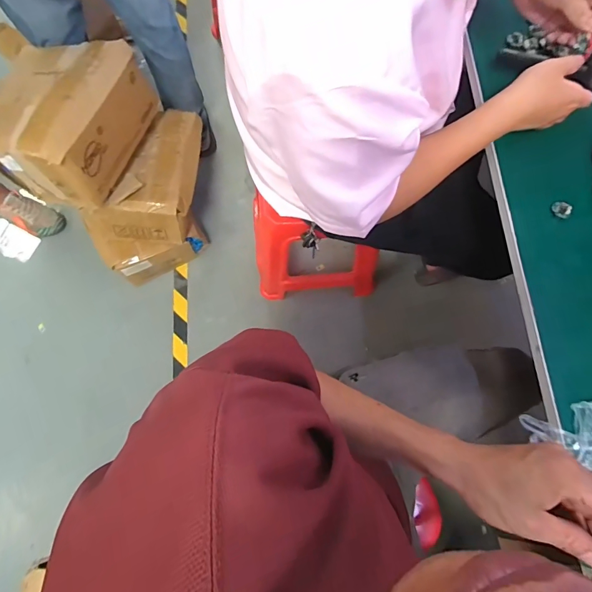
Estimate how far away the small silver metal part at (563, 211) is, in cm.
51.5
